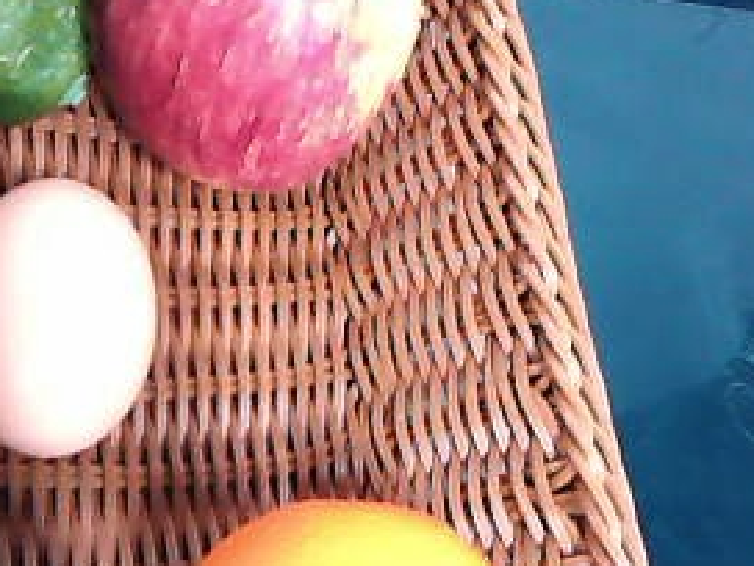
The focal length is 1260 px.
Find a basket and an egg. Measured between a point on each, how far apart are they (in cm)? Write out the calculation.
Basket: pixel (378, 339), depth ≈ 31.3 cm
Egg: pixel (51, 303), depth ≈ 25.1 cm
Offset across the image ≈ 7.0 cm
Depth offset = 31.3 - 25.1 = 6.2 cm
Straight-line distance = √(offset across the image² + depth offset²) = √(7.0² + 6.2²) = 9.4 cm
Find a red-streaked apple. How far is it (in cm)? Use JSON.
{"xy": [261, 15], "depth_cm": 25.9}
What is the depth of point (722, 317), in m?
0.382
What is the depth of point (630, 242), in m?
0.378
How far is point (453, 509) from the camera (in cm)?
28.9
